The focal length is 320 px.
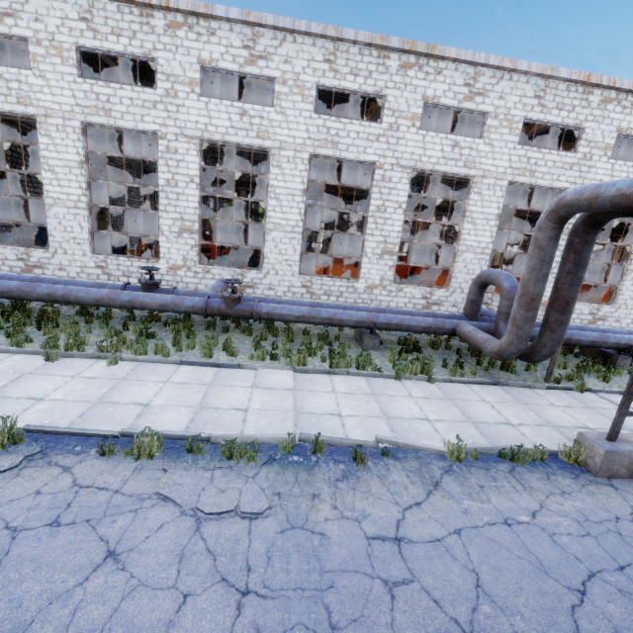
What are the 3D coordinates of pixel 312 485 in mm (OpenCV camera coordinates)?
(-69, 2600, 4879)

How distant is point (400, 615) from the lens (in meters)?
3.30

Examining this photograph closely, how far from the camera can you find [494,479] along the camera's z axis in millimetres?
5453

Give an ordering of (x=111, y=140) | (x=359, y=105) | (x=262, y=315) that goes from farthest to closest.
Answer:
(x=111, y=140) → (x=359, y=105) → (x=262, y=315)

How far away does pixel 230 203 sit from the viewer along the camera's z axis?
79125 mm

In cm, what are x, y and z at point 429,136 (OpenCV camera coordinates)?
(483, -766, 1350)

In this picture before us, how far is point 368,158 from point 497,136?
18.8ft

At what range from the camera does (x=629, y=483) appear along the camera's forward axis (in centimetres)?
574

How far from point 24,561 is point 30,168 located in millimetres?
20553

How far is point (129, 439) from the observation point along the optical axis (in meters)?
5.41

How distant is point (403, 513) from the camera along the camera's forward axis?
4551 mm

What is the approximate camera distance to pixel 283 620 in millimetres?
3150

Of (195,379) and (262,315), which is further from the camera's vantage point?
(262,315)

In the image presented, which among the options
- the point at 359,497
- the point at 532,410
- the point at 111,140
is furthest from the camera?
the point at 111,140

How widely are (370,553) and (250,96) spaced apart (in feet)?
75.0

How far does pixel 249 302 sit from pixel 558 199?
872 cm

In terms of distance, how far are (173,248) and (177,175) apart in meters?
3.01

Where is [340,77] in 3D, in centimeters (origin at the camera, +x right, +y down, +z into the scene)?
(97, -956, 1266)

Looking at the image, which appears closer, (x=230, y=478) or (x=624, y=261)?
(x=230, y=478)

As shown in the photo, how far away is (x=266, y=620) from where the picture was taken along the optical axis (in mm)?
3135

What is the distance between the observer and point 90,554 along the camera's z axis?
355 centimetres

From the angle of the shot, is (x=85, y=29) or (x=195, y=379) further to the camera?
(x=85, y=29)

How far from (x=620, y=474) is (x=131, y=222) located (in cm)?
3264
